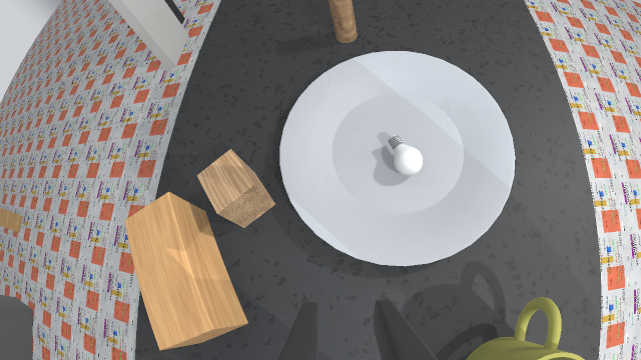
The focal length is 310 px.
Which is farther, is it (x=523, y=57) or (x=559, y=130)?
(x=523, y=57)

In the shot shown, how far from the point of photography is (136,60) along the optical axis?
5.500 ft

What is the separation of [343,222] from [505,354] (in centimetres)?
17.5

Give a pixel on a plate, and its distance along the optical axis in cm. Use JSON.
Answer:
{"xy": [363, 174], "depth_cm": 29.4}

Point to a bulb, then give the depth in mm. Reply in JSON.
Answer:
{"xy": [406, 157], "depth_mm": 264}

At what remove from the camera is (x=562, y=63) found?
43.60 inches

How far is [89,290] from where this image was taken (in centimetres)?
115.8

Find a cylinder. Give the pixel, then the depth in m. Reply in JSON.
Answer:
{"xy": [344, 20], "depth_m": 0.328}

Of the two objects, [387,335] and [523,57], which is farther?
[523,57]

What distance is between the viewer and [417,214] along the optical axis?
269mm

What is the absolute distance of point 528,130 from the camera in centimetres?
27.9

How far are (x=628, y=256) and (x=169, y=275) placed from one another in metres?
1.470

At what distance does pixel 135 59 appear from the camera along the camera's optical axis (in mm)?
1684

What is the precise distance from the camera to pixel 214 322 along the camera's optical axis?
21.2 centimetres

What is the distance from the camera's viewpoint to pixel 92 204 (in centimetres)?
133.0

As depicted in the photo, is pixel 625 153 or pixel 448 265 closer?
pixel 448 265

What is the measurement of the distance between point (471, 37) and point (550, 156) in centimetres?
18.0

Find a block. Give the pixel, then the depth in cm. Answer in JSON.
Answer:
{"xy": [234, 190], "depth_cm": 25.3}

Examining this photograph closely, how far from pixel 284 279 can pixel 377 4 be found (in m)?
0.373

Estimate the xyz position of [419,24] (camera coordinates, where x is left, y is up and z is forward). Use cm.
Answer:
(-12.9, 20.3, 35.5)

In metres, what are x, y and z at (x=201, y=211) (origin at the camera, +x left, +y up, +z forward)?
(0.124, -0.033, 0.306)
